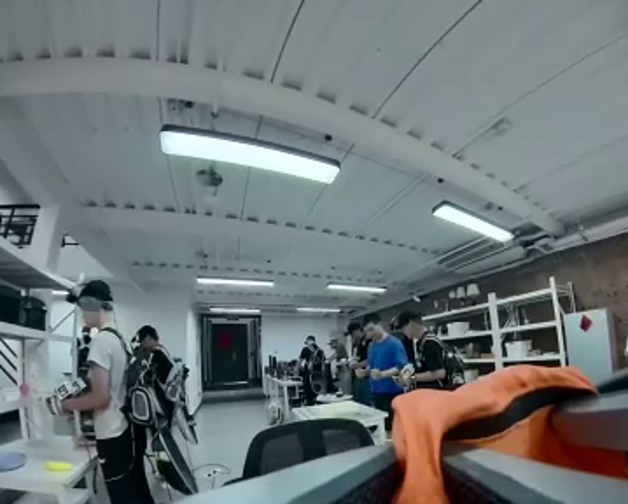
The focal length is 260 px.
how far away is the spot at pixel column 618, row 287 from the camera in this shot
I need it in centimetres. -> 182 centimetres
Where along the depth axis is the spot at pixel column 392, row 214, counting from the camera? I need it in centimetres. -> 322 centimetres
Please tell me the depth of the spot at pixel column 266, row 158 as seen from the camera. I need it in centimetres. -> 188 centimetres
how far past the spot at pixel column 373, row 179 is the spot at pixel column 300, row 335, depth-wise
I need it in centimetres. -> 307 centimetres
